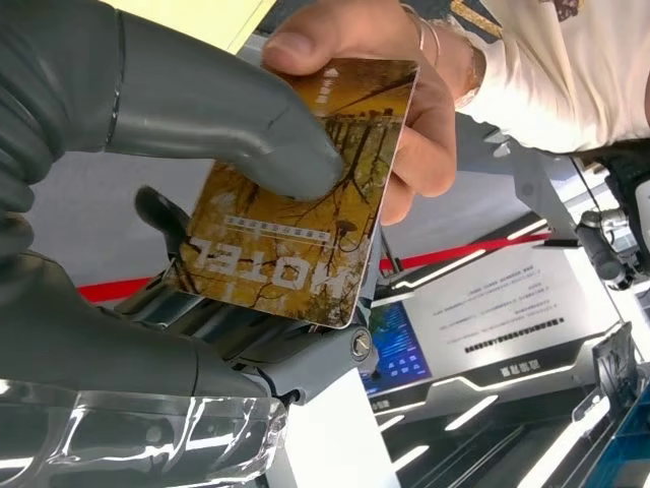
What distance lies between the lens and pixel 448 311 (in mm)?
7885

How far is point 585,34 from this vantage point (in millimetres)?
559

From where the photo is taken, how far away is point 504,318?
7.27m

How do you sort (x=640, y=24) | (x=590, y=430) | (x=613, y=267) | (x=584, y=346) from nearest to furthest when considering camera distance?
(x=640, y=24)
(x=613, y=267)
(x=590, y=430)
(x=584, y=346)

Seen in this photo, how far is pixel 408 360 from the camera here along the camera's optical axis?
326.85 inches

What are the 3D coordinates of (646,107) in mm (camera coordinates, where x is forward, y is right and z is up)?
(553, 413, 176)

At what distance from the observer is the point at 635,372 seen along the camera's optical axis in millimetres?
4524

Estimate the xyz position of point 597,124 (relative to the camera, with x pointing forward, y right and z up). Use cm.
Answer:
(58.6, 37.1, 16.2)

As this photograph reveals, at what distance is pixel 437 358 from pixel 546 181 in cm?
546.0

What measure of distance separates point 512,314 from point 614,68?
732.5cm

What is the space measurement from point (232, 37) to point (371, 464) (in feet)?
12.17

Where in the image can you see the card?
(295, 229)

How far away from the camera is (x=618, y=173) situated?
1.64 meters

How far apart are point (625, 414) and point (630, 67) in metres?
4.83

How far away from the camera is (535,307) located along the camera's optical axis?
22.878ft

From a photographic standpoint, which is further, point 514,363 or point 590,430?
point 514,363

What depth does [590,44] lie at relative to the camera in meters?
0.56

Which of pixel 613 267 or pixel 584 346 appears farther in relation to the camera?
pixel 584 346
